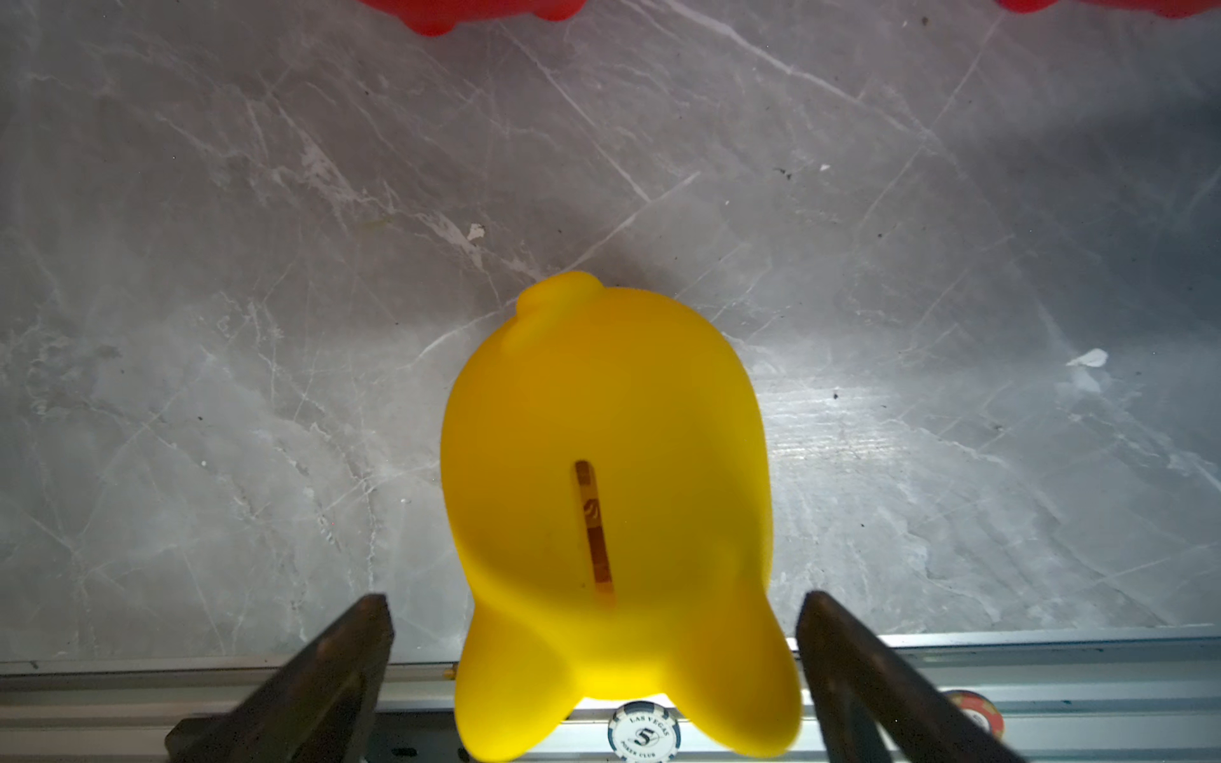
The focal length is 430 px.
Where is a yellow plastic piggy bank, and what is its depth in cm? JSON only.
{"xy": [604, 463], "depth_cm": 9.4}
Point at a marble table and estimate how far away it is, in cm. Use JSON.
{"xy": [199, 330], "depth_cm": 19.8}
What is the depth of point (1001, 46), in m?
0.145
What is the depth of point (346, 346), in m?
0.193
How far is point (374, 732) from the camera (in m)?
0.241
